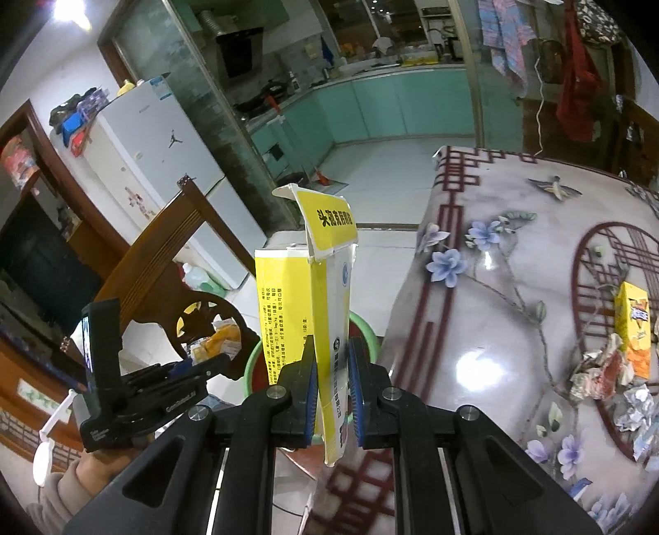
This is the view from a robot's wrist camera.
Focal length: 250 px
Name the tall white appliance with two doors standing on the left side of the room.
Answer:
A refrigerator
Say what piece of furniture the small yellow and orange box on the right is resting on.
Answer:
The floral-patterned table
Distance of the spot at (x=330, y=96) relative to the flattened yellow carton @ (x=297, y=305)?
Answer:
2.69 m
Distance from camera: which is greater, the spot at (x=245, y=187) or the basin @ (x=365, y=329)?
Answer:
the spot at (x=245, y=187)
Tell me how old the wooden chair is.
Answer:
I can't tell the chair's age from the photo.
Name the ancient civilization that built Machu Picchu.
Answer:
The Inca
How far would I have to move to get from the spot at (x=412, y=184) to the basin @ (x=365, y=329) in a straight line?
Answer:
1.60 m
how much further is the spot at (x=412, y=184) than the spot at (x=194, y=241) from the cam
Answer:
0.38 m
